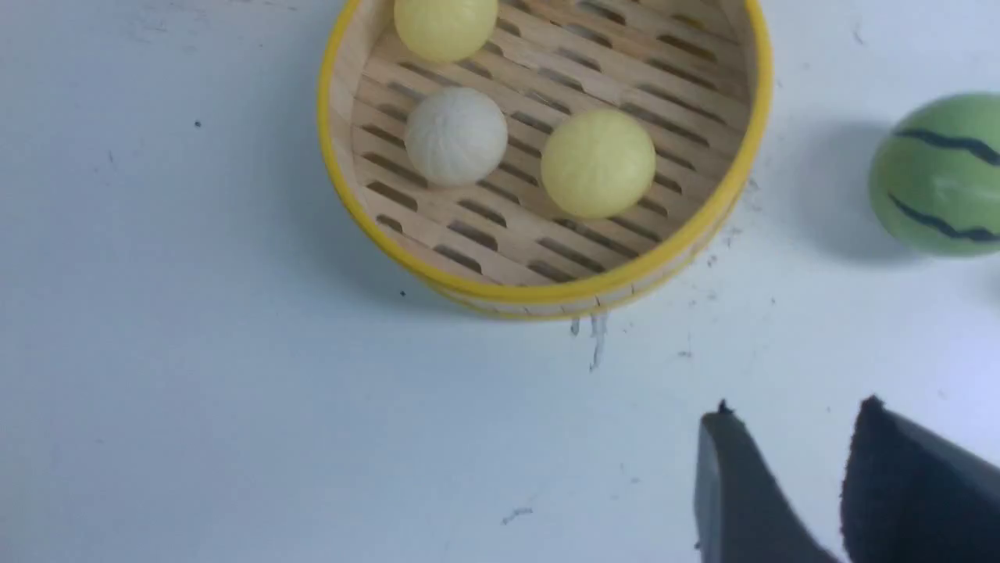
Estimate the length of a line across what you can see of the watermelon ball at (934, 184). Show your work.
Physical size ≈ 6.6 cm
Edge pixels: (934, 102), (934, 253)
Size in the image = 253 − 102 = 151 px
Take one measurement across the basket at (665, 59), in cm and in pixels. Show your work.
Physical size ≈ 21.3 cm
Edge pixels: (324, 159), (752, 159)
Size in the image = 752 − 324 = 428 px
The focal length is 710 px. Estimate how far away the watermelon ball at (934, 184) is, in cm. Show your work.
Distance = focal length × physical size / size in the image = 710 × 6.6 / 151 = 31.0 cm
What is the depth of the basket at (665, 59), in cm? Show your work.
Distance = focal length × physical size / size in the image = 710 × 21.3 / 428 = 35.3 cm
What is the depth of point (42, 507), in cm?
46.9
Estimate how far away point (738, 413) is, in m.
0.362
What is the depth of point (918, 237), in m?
0.319
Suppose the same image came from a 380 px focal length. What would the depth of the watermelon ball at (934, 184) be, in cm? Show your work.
Distance = focal length × physical size / size in the image = 380 × 6.6 / 151 = 16.6 cm
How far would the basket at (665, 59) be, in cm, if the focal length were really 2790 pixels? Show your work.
Distance = focal length × physical size / size in the image = 2790 × 21.3 / 428 = 138.8 cm
